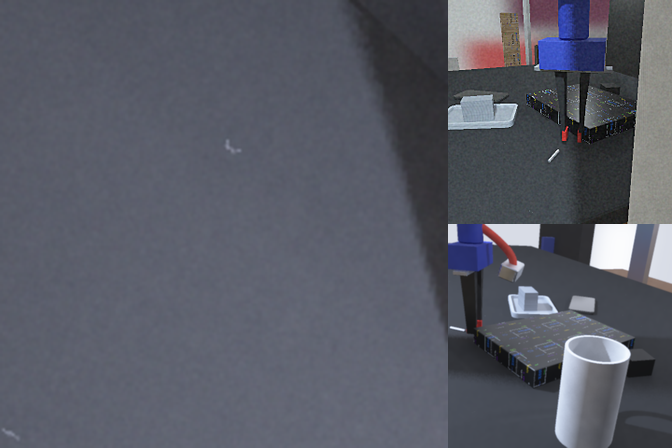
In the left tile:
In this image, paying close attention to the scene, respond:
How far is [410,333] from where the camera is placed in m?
0.120

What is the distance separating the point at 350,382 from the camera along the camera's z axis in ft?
0.411

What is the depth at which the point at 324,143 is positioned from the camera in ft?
0.384

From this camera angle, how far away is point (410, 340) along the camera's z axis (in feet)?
0.394

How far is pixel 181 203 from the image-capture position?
0.127 m

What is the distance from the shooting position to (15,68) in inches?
5.21

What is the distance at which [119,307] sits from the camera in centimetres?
13.7
